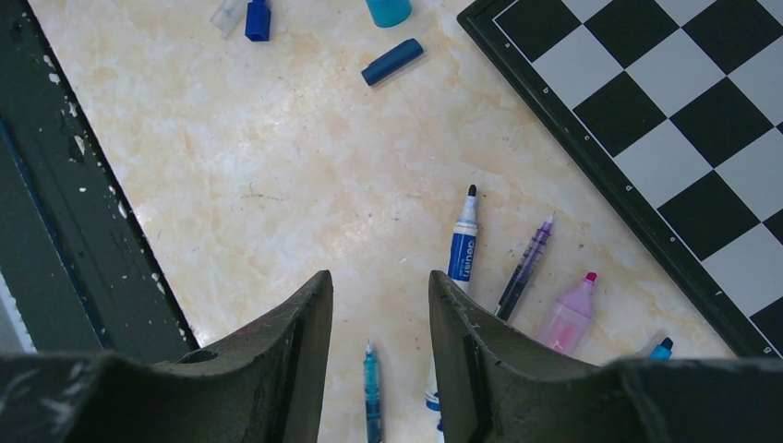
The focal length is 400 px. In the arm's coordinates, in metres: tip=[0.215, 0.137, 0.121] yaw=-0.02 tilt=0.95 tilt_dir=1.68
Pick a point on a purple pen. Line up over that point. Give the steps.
Purple pen: at (520, 277)
Where the gripper would land: (413, 267)
Offset right in the image ≈ 0.065 m
Offset up in the image ≈ -0.005 m
Image right, in the arm's axes = (cos(yaw), sin(yaw)) = (cos(-0.02), sin(-0.02)) = (1.000, -0.020)
Image up, in the arm's axes = (-sin(yaw), cos(yaw)) = (0.020, 1.000)
Move = offset right × image right + offset up × image up = 0.065 × (1.000, -0.020) + (-0.005) × (0.020, 1.000) = (0.065, -0.006) m
New position = tip + move = (0.215, 0.137) + (0.065, -0.006) = (0.280, 0.131) m
Length of the move = √(0.065² + (-0.006)²) = 0.065 m
Lined up to begin with (within 0.02 m)? 0.065 ≥ 0.02, so no
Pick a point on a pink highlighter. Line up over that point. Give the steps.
Pink highlighter: at (569, 318)
Where the gripper would land: (413, 267)
Offset right in the image ≈ 0.092 m
Offset up in the image ≈ -0.028 m
Image right, in the arm's axes = (cos(yaw), sin(yaw)) = (cos(-0.02), sin(-0.02)) = (1.000, -0.020)
Image up, in the arm's axes = (-sin(yaw), cos(yaw)) = (0.020, 1.000)
Move = offset right × image right + offset up × image up = 0.092 × (1.000, -0.020) + (-0.028) × (0.020, 1.000) = (0.091, -0.030) m
New position = tip + move = (0.215, 0.137) + (0.091, -0.030) = (0.306, 0.107) m
Length of the move = √(0.091² + (-0.030)²) = 0.096 m
Lined up to begin with (within 0.02 m)? 0.096 ≥ 0.02, so no
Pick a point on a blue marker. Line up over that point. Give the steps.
Blue marker: at (370, 364)
Where the gripper would land: (413, 267)
Offset right in the image ≈ -0.027 m
Offset up in the image ≈ -0.062 m
Image right, in the arm's axes = (cos(yaw), sin(yaw)) = (cos(-0.02), sin(-0.02)) = (1.000, -0.020)
Image up, in the arm's axes = (-sin(yaw), cos(yaw)) = (0.020, 1.000)
Move = offset right × image right + offset up × image up = -0.027 × (1.000, -0.020) + (-0.062) × (0.020, 1.000) = (-0.028, -0.061) m
New position = tip + move = (0.215, 0.137) + (-0.028, -0.061) = (0.187, 0.076) m
Length of the move = √((-0.028)² + (-0.061)²) = 0.067 m
Lined up to begin with (within 0.02 m)? 0.067 ≥ 0.02, so no
